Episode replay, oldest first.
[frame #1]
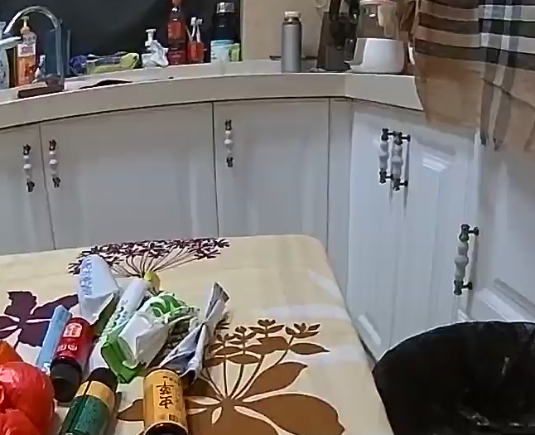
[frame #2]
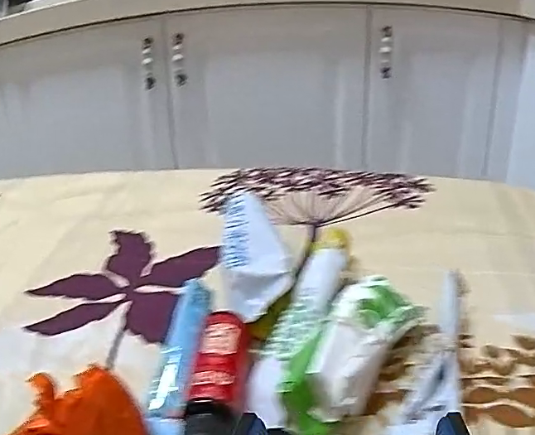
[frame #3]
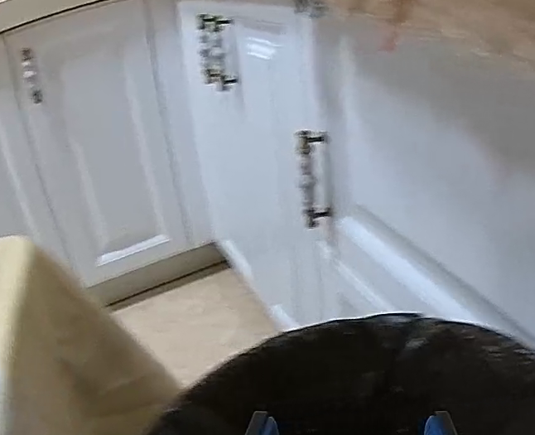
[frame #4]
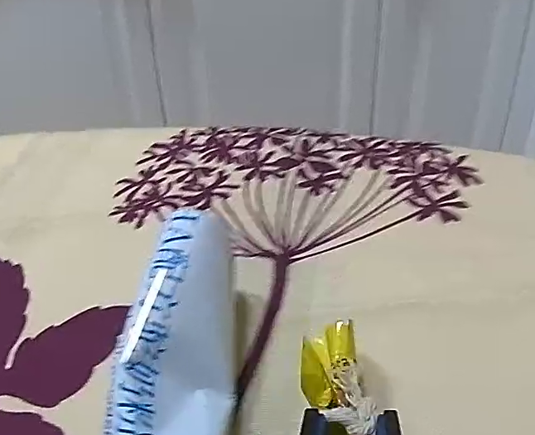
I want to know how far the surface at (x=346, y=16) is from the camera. Judging by eye, the surface at (x=346, y=16) is 91 cm from the camera.
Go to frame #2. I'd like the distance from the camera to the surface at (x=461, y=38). The surface at (x=461, y=38) lies at roughly 101 cm from the camera.
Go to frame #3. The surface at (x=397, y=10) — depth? Measured from the camera, the surface at (x=397, y=10) is 26 cm away.
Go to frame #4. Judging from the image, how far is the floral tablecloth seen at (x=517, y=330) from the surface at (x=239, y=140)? The surface at (x=239, y=140) lies at a distance from the floral tablecloth seen at (x=517, y=330) of about 17 cm.
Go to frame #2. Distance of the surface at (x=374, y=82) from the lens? The surface at (x=374, y=82) appears at a camera distance of 108 cm.
